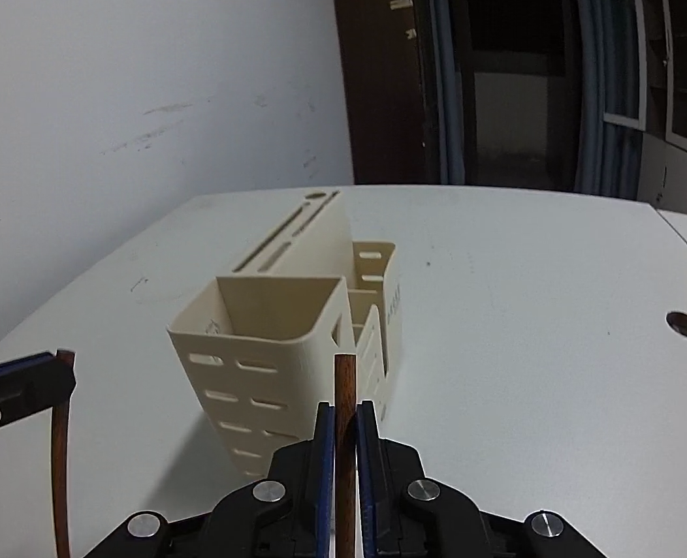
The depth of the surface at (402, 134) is 2.23 metres.
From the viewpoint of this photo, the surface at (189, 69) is 1.04 metres away.
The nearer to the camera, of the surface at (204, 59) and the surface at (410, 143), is the surface at (204, 59).
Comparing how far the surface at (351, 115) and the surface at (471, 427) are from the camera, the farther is the surface at (351, 115).
